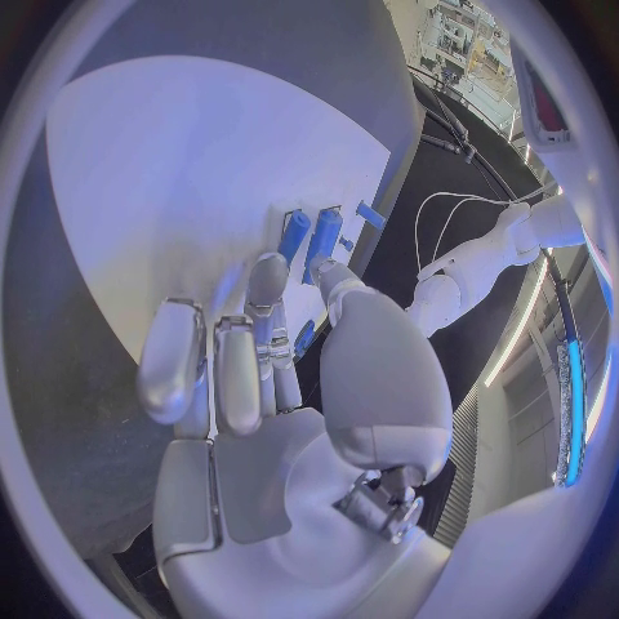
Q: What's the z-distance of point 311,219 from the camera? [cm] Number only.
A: 13.1
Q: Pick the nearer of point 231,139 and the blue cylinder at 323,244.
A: point 231,139
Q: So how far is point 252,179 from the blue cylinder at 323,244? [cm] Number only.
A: 7.7
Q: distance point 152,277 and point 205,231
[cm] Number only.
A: 3.3
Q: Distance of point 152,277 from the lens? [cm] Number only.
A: 6.7
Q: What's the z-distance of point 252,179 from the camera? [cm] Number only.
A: 8.7
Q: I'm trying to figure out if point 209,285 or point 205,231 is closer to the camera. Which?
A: point 205,231
